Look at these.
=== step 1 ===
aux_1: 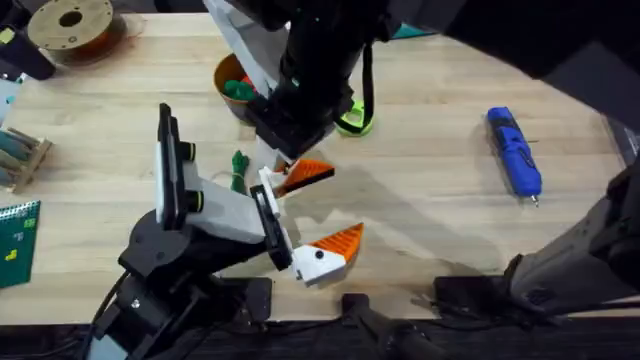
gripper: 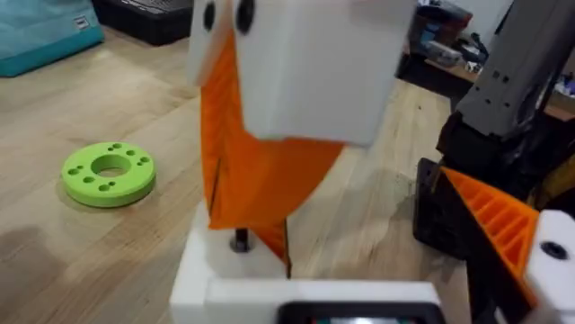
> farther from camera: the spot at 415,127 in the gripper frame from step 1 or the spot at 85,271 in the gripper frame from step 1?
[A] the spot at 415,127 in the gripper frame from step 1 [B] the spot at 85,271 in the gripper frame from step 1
[A]
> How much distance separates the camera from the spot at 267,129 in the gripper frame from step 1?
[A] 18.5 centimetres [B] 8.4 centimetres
[B]
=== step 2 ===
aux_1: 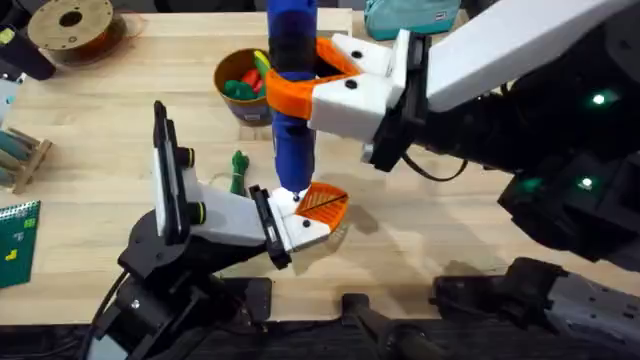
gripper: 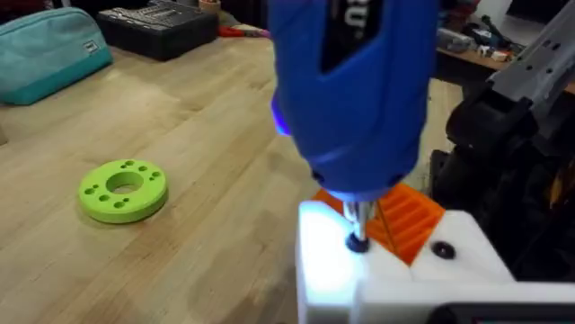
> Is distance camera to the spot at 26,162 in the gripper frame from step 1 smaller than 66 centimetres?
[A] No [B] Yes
[B]
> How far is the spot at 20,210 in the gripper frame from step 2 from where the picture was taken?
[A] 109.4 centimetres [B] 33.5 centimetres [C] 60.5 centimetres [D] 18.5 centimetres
[B]
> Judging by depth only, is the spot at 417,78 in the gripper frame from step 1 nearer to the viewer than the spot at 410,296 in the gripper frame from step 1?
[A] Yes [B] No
[B]
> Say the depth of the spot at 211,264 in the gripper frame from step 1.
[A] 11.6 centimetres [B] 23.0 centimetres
[A]
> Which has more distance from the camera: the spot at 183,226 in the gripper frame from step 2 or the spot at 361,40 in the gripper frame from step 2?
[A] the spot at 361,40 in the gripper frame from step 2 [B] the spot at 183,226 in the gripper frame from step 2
[B]
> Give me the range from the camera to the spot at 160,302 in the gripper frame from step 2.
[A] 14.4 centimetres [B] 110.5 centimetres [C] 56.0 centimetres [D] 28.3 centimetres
[D]
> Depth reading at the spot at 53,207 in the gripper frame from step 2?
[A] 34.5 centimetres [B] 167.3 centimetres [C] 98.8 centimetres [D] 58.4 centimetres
[A]
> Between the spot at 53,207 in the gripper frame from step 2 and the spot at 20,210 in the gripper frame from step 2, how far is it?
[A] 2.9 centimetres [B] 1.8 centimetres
[A]
